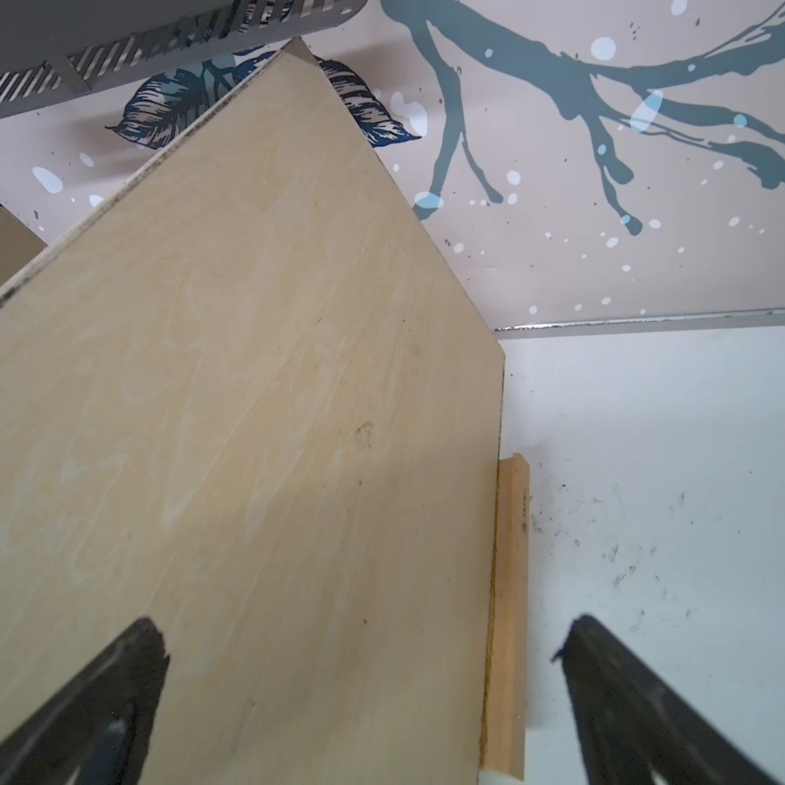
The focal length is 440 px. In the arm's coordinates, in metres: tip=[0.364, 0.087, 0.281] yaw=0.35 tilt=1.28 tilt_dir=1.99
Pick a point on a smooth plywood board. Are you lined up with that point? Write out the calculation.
Smooth plywood board: pixel (199, 443)
Spot straight below the gripper: (447, 774)
Error right in the picture ~ -0.065 m
Error up in the picture ~ 0.068 m
Picture right, in the arm's axes = (cos(yaw), sin(yaw)) = (cos(0.35), sin(0.35)) = (0.939, 0.343)
Picture up, in the arm's axes = (-sin(yaw), cos(yaw)) = (-0.343, 0.939)
Move = error right * picture right + error up * picture up = -0.065 * (0.939, 0.343) + 0.068 * (-0.343, 0.939) = (-0.084, 0.042) m
Goal = tip + move = (0.364, 0.087) + (-0.084, 0.042) = (0.280, 0.129) m
Length of the move = sqrt((-0.084)**2 + 0.042**2) = 0.094 m
Lined up (within 0.02 m)? 0.094 >= 0.02, so no
